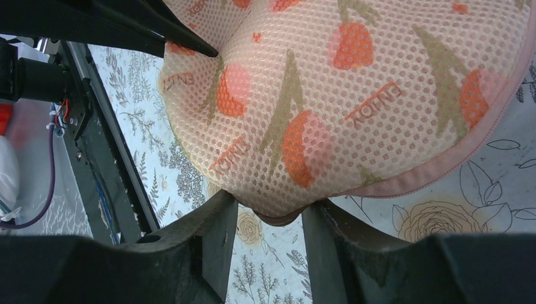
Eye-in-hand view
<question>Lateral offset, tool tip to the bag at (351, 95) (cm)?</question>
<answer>3.2 cm to the right.</answer>
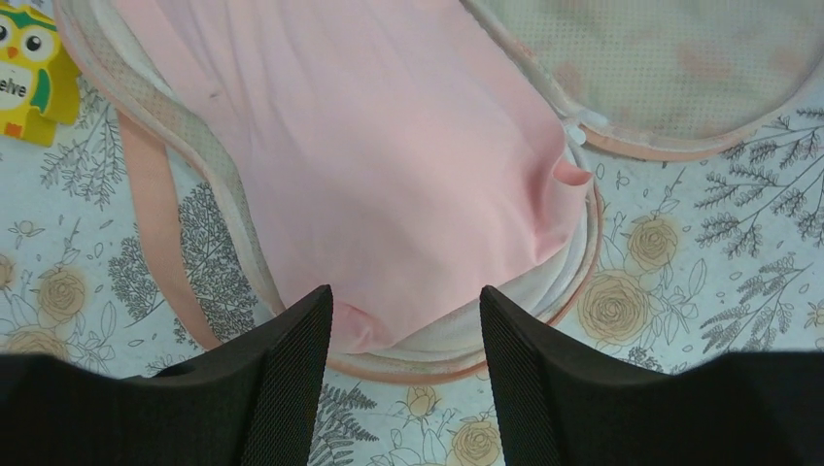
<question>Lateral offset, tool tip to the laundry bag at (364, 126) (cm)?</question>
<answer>2.2 cm to the left.</answer>
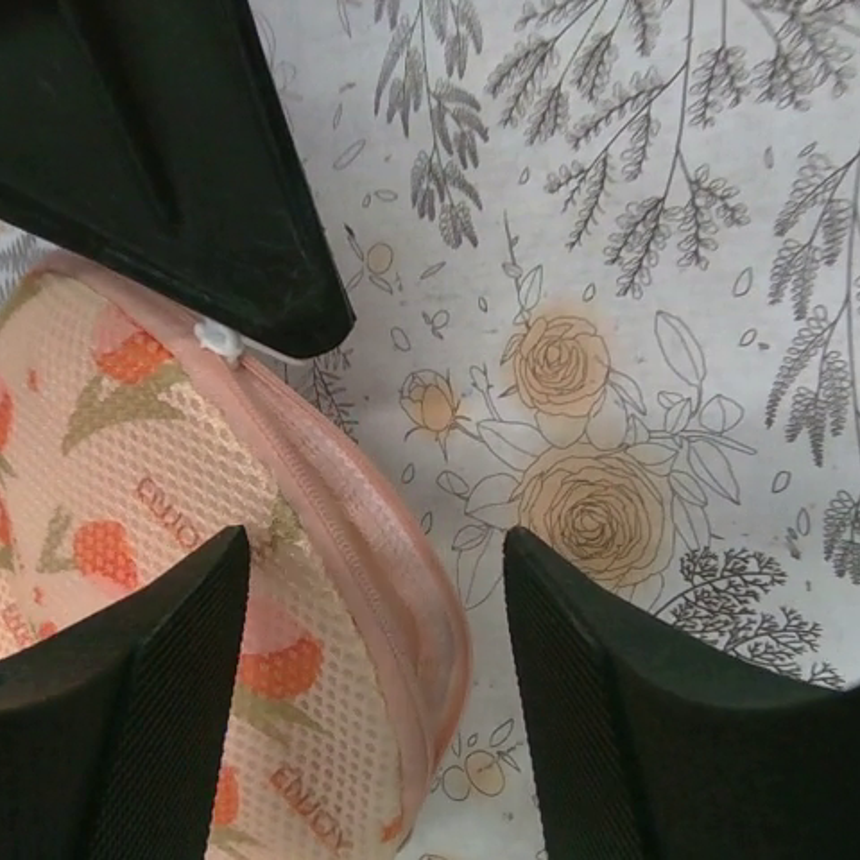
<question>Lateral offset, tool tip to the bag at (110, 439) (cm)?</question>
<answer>5.7 cm to the left.</answer>
